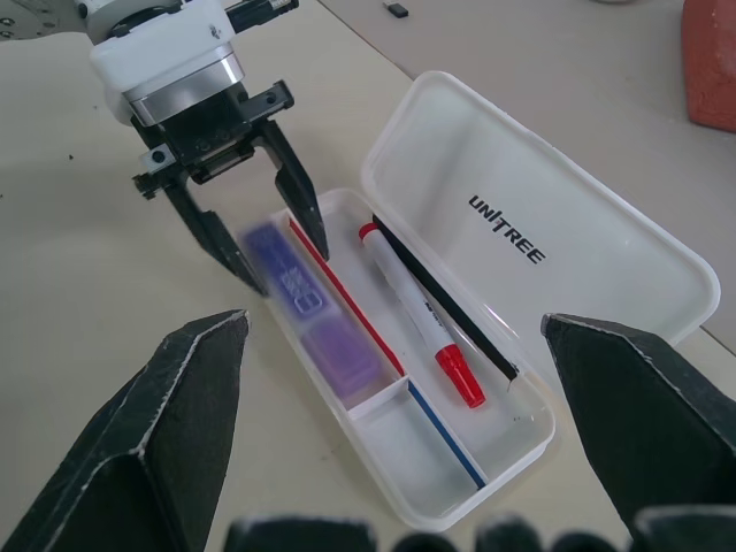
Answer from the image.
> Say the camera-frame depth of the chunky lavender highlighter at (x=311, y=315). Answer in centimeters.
Maybe 25.4 cm.
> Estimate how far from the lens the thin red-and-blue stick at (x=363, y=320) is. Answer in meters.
It's 0.252 m away.
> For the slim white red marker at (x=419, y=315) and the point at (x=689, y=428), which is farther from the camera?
The slim white red marker at (x=419, y=315) is more distant.
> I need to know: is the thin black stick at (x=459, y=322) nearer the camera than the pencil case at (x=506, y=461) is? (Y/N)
N.
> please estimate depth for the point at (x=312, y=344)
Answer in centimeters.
Maybe 24.6 cm.
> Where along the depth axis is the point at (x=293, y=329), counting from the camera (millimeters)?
Roughly 254 mm from the viewpoint.
